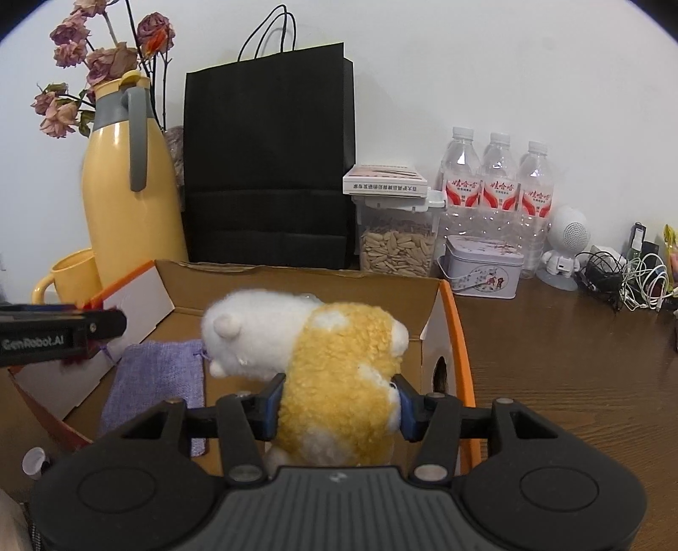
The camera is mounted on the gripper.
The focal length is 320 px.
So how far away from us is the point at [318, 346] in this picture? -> Roughly 12.7 cm.
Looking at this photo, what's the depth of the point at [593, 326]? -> Roughly 33.1 cm.
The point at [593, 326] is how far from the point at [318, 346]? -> Roughly 41.3 cm.
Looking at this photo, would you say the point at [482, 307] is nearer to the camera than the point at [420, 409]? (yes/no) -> No.
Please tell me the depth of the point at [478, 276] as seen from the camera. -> Roughly 38.8 cm.
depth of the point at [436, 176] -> Roughly 46.3 cm.
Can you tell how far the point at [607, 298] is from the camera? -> Roughly 39.1 cm.
